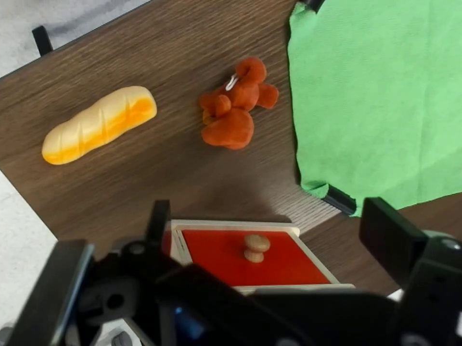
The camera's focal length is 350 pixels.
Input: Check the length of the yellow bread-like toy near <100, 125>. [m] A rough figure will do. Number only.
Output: 0.10
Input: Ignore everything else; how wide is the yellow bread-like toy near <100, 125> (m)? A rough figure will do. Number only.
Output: 0.03
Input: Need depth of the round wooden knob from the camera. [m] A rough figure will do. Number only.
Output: 0.31
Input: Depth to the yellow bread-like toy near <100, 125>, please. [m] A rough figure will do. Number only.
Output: 0.28
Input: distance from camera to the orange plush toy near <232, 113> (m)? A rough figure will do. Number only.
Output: 0.30
